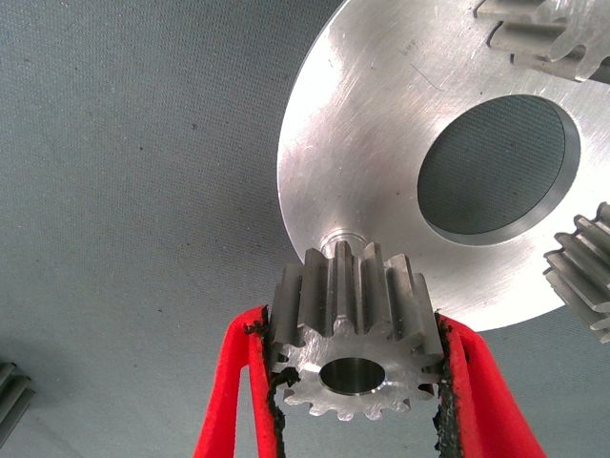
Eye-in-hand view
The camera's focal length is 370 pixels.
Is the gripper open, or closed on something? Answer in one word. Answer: Closed
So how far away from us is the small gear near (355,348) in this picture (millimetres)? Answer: 80 millimeters.
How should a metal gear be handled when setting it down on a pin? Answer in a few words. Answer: Keep it level, lower it gently
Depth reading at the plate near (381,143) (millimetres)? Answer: 114 millimeters.
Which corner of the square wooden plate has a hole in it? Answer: The plate is round and metal, not square and wooden, and its large hole is in the middle.
